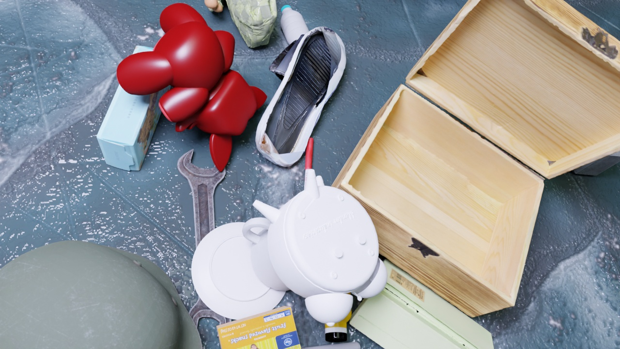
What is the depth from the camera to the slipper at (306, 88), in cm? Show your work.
Opposite edges: (329, 28), (263, 156)
Physical size across the line of sight ≈ 23.4 cm
Size in the image = √((329 - 263)² + (156 - 28)²) = 144 px
Focal length ≈ 440 px
Depth = focal length × physical size / size in the image = 440 × 23.4 / 144 = 71.5 cm
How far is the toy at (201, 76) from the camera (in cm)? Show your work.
Opposite edges: (119, 63), (230, 157)
Physical size across the line of sight ≈ 20.5 cm
Size in the image = √((230 - 119)² + (157 - 63)²) = 145 px
Depth = focal length × physical size / size in the image = 440 × 20.5 / 145 = 62.2 cm
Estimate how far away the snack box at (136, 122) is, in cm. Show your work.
Opposite edges: (165, 88), (134, 171)
Physical size across the line of sight ≈ 13.0 cm
Size in the image = √((165 - 134)² + (171 - 88)²) = 89 px
Depth = focal length × physical size / size in the image = 440 × 13.0 / 89 = 64.3 cm
